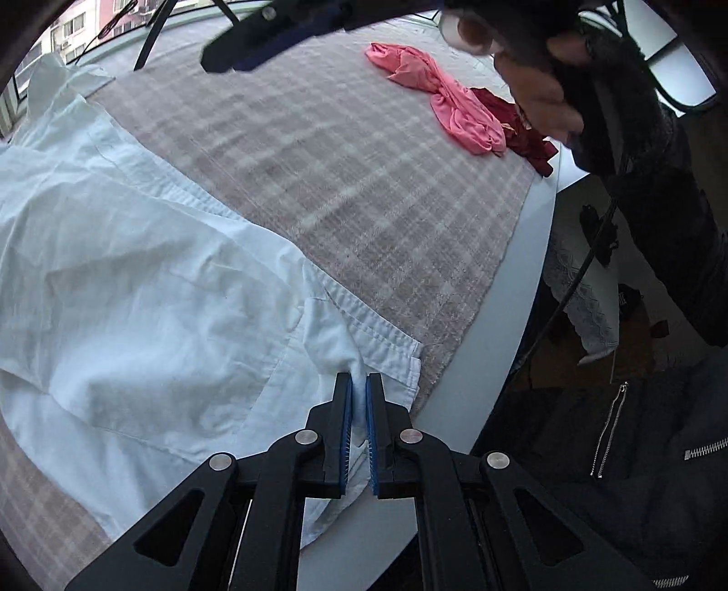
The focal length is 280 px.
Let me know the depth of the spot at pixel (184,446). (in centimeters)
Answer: about 12.8 cm
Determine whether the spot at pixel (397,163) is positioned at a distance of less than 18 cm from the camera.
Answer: no
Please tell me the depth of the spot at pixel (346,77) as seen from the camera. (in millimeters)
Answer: about 322 mm
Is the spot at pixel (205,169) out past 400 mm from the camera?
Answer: no
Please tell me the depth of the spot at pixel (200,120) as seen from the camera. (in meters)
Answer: about 0.206 m
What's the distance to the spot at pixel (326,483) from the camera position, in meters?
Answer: about 0.067 m
